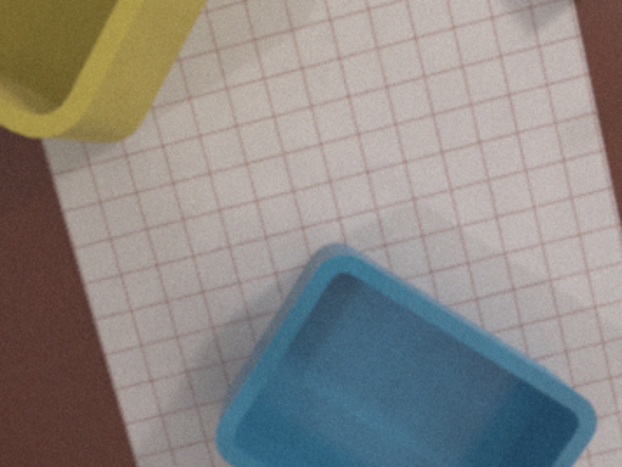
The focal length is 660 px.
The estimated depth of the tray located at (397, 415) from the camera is 0.29 m.
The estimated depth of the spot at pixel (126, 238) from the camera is 0.28 m.
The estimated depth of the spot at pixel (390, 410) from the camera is 0.29 m.
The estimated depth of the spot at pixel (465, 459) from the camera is 0.29 m.
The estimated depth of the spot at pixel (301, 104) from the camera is 0.28 m.
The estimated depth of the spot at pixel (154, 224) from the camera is 0.28 m.
